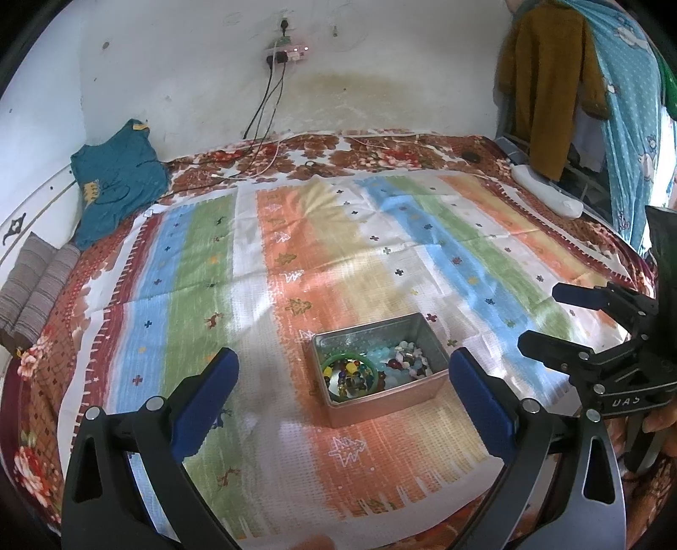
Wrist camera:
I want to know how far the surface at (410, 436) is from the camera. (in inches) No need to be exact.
Looks like 10 in.
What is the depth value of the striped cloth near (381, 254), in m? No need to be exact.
It's roughly 0.51 m from the lens.
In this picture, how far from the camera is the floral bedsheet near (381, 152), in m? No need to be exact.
Roughly 0.97 m.
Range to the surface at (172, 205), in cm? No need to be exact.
I'd estimate 67 cm.
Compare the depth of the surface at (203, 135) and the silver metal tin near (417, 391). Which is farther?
The surface at (203, 135) sits farther back.
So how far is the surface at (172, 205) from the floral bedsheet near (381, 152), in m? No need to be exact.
My estimate is 0.81 m.
